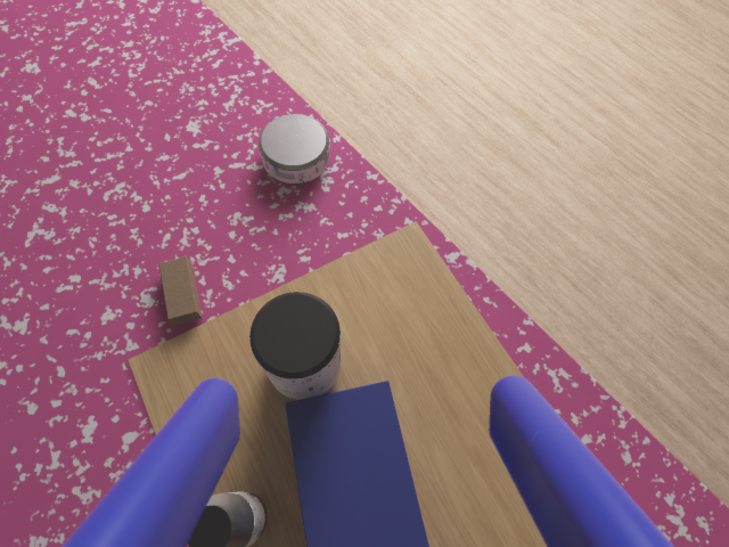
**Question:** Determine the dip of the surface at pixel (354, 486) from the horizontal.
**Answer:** 0 deg.

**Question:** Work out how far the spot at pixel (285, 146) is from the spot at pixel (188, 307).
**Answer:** 21.7 centimeters.

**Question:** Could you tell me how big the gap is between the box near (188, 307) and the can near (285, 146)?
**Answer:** 14.2 centimeters.

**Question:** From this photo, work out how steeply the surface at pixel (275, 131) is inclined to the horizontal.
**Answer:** 0 deg.

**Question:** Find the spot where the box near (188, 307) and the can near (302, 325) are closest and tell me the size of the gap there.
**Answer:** 8.4 centimeters.

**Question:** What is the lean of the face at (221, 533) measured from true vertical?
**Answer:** 90 deg.

